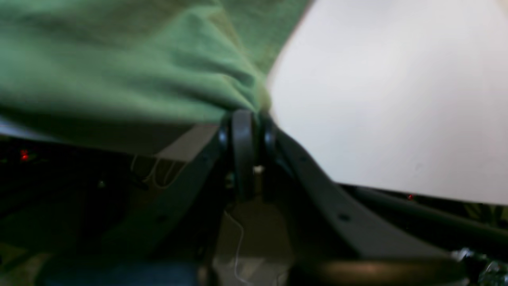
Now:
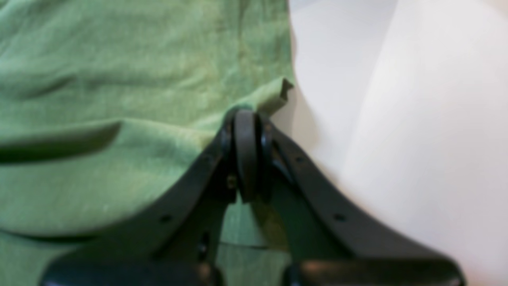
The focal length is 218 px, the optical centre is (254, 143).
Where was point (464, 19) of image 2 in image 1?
out of view
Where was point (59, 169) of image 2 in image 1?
out of view
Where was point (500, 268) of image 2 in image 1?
[415, 106]
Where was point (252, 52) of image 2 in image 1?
out of view
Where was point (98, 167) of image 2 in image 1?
out of view
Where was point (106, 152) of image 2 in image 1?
out of view
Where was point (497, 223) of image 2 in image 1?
[424, 76]
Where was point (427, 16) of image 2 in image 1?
out of view
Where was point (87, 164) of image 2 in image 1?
out of view
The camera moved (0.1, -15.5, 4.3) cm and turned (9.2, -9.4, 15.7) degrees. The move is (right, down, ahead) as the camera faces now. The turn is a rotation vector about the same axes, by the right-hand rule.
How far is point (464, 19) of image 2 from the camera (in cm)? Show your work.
Same point in image 1: out of view, so can't triangulate
Depth ≈ 20.4 cm
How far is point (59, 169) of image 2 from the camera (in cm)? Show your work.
Same point in image 1: out of view, so can't triangulate
Depth ≈ 13.5 cm
